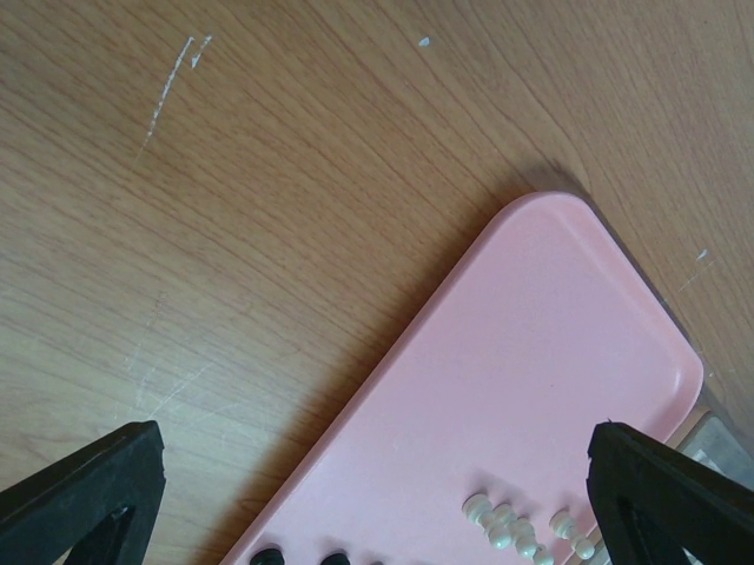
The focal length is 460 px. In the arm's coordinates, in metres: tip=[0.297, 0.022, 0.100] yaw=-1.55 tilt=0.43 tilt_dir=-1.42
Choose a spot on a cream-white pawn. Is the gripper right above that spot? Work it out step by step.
Cream-white pawn: pixel (563, 524)
Where the gripper would land: (278, 298)
Offset right in the picture ~ 0.167 m
Offset up in the picture ~ -0.185 m
Picture right, in the arm's axes = (cos(yaw), sin(yaw)) = (cos(-1.55), sin(-1.55)) = (0.021, -1.000)
Picture up, in the arm's axes = (-sin(yaw), cos(yaw)) = (1.000, 0.021)
Move = offset right * picture right + offset up * picture up = 0.167 * (0.021, -1.000) + (-0.185) * (1.000, 0.021) = (-0.181, -0.171) m
New position = tip + move = (0.297, 0.022) + (-0.181, -0.171) = (0.116, -0.149) m
Distance to move = sqrt((-0.181)**2 + (-0.171)**2) = 0.249 m
Lined up (within 0.02 m)? 0.249 >= 0.02, so no
